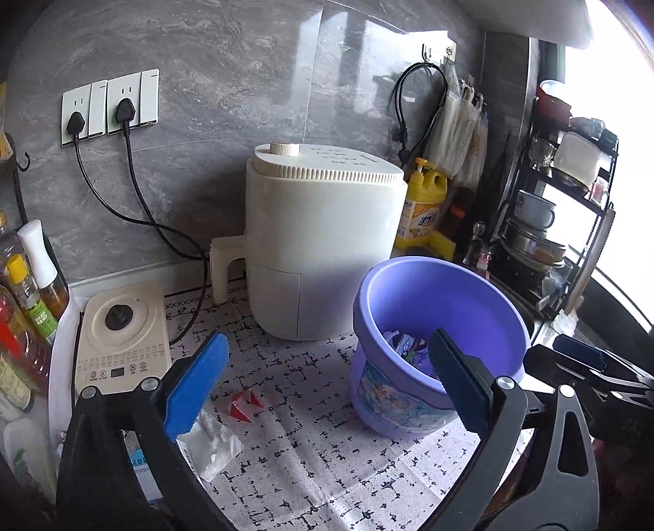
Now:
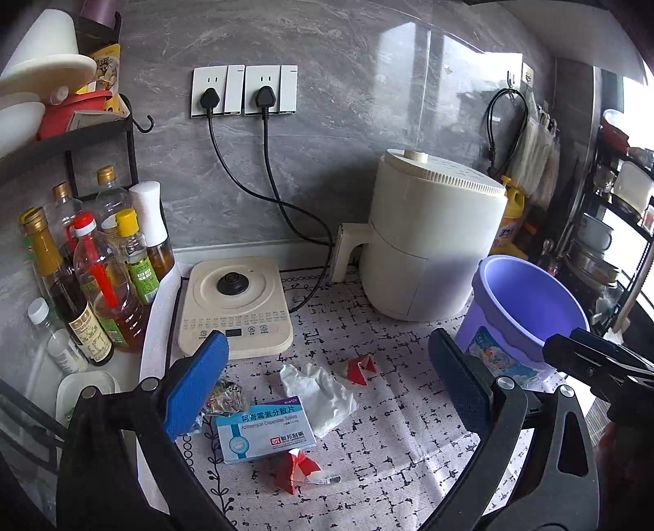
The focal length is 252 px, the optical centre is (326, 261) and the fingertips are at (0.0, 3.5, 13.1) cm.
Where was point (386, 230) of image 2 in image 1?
[254, 242]
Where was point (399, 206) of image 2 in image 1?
[262, 214]
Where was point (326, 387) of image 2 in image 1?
[207, 428]
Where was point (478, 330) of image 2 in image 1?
[365, 363]
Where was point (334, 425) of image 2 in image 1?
[219, 468]
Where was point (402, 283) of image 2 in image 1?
[280, 302]
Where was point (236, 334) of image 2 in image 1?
[120, 373]
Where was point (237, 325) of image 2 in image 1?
[120, 363]
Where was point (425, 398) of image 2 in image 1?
[324, 433]
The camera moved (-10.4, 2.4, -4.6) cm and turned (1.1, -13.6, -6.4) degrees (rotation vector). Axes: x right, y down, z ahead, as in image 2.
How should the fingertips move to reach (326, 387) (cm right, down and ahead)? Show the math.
Match in image 1: (207, 428)
Lens distortion: too large to triangulate
Estimated depth: about 28.9 cm
Right of the camera: about 0.0 cm
Down from the camera: about 15.9 cm
From the fingertips = (right, down, depth) - fingertips = (0.0, 15.9, 28.9) - (0.0, 3.5, 13.1) = (0.0, 12.4, 15.8) cm
Between the fingers? no
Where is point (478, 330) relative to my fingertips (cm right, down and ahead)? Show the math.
Match in image 1: (365, 363)
Lens distortion: too large to triangulate
Estimated depth: about 25.4 cm
Right of the camera: about 18.1 cm
Down from the camera: about 8.2 cm
From the fingertips = (right, down, depth) - fingertips = (18.1, 8.2, 25.4) - (0.0, 3.5, 13.1) = (18.1, 4.7, 12.3) cm
Between the fingers? no
